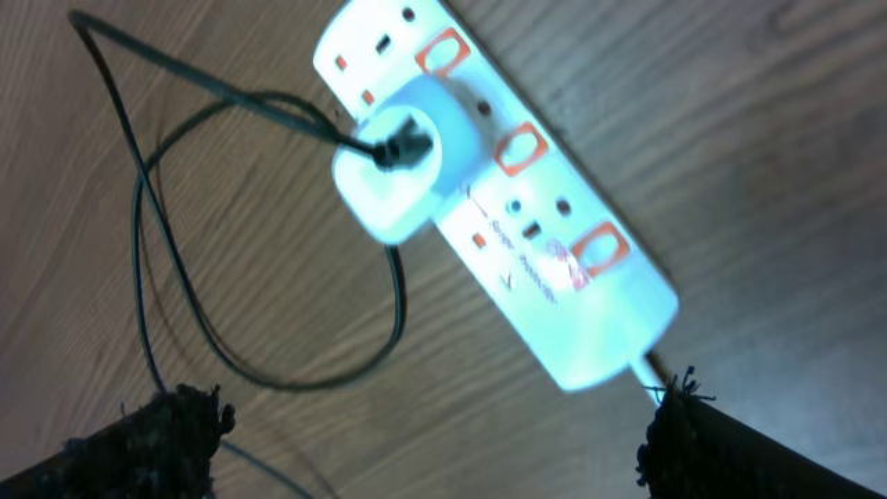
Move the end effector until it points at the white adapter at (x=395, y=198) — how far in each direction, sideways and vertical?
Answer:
Left by 2cm, up by 1cm
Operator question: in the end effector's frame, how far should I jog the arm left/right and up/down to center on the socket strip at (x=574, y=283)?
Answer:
Right by 6cm, down by 2cm
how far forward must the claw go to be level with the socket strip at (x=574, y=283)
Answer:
About 10cm
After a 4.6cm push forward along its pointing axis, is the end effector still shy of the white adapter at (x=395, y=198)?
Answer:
Yes
